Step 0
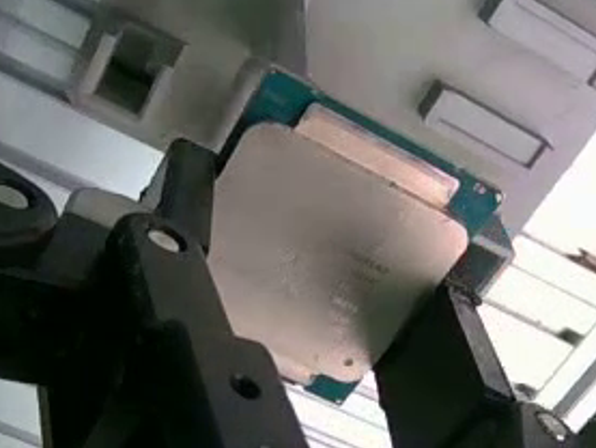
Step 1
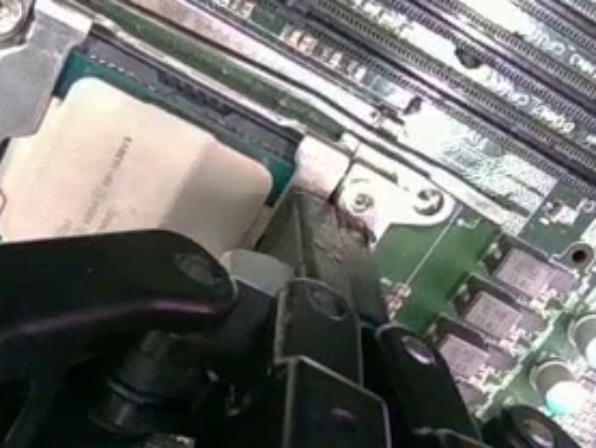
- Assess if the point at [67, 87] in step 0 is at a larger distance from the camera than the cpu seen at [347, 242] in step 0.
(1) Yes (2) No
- 1
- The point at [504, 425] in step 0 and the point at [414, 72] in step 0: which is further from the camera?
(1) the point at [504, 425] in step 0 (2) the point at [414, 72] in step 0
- 2
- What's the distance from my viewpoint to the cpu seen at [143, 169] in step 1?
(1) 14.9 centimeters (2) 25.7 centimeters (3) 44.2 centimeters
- 1
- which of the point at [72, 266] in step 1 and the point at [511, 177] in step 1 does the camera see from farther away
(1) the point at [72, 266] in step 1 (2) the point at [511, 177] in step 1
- 2
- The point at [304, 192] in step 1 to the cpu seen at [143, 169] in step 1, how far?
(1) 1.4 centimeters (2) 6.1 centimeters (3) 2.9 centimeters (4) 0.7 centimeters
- 3
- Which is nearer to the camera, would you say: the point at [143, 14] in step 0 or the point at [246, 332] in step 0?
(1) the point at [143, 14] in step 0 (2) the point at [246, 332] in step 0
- 2
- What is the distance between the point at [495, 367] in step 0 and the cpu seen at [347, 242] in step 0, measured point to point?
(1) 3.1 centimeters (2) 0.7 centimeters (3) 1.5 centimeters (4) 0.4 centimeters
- 1
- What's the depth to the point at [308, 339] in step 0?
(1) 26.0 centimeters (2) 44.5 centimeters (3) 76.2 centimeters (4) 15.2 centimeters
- 4
